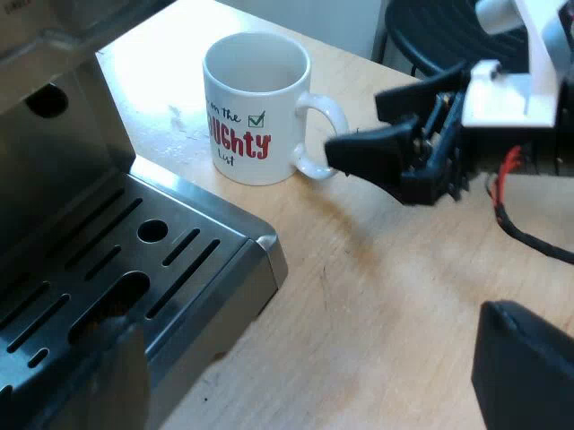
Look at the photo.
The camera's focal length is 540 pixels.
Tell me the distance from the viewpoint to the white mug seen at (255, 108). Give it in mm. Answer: I'd estimate 385 mm.
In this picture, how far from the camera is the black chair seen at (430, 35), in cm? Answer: I'd say 97.7 cm.
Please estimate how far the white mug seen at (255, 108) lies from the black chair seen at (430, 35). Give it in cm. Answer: 70.1 cm
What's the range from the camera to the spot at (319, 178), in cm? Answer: It's about 44.8 cm away.
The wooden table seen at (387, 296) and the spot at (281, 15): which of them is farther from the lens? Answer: The more distant is the spot at (281, 15).
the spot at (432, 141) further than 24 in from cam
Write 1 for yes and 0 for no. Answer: 0
